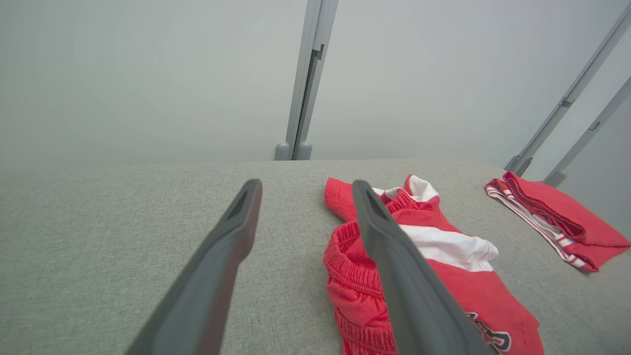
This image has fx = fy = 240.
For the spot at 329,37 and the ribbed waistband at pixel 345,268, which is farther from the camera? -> It would be the spot at 329,37.
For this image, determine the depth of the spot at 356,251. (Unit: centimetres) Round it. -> About 19 centimetres.
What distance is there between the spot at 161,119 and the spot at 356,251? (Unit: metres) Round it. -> That's roughly 0.56 metres.
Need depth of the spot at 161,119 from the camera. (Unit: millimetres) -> The depth is 553 millimetres.
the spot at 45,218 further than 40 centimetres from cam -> No.
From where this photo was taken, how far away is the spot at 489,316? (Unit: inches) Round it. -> Maybe 7 inches.
